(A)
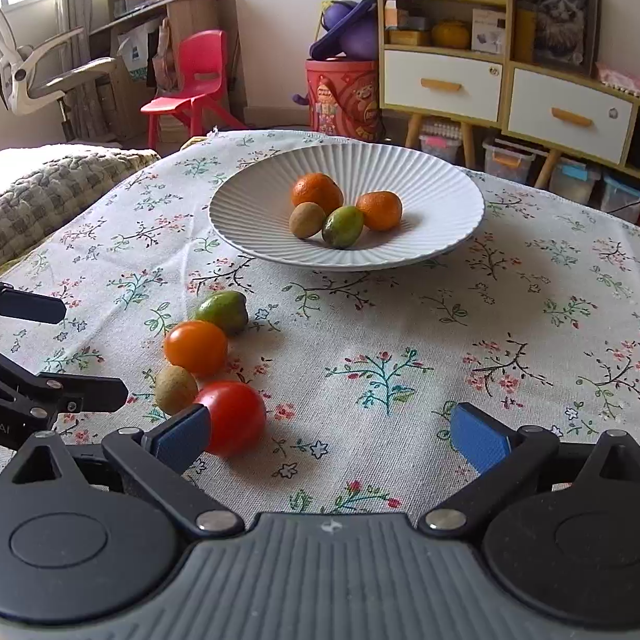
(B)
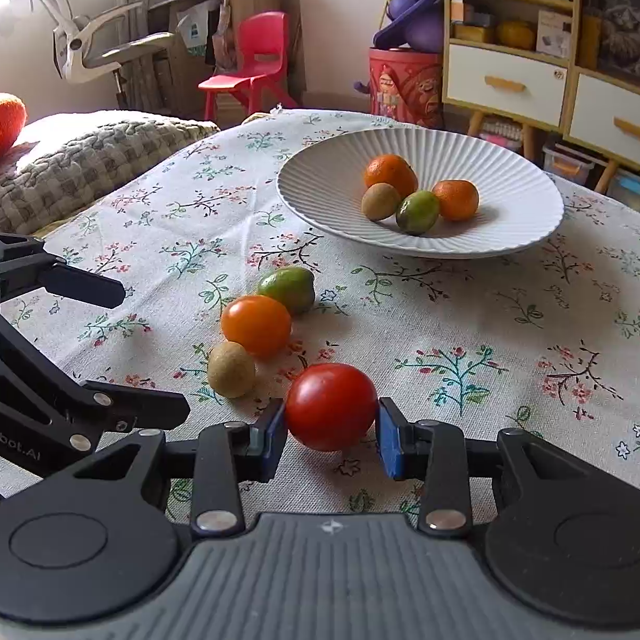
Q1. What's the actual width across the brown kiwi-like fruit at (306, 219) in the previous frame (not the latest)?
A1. 25 mm

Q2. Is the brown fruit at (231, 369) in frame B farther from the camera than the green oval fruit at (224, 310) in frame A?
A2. no

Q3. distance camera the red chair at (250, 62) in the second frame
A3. 1295 mm

